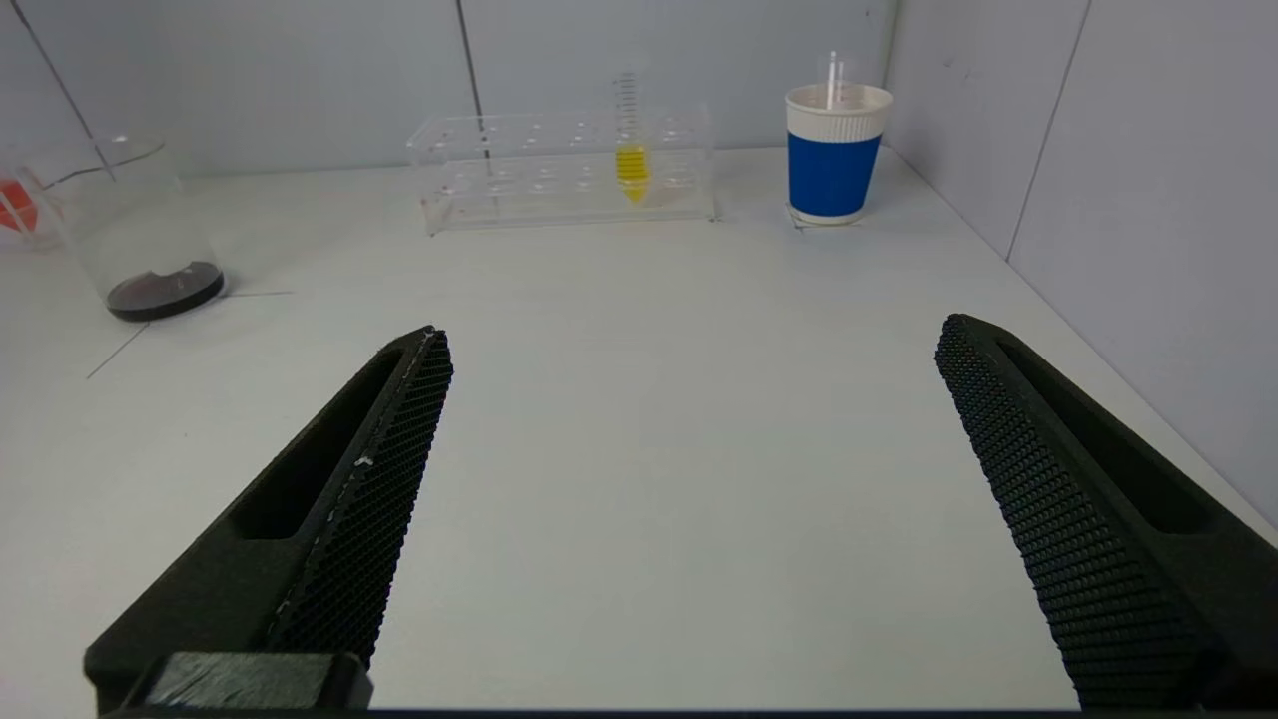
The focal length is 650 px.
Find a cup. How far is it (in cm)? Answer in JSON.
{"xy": [836, 118], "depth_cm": 45.3}
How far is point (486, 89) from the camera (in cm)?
63.5
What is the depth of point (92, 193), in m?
0.39
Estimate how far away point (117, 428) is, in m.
0.35
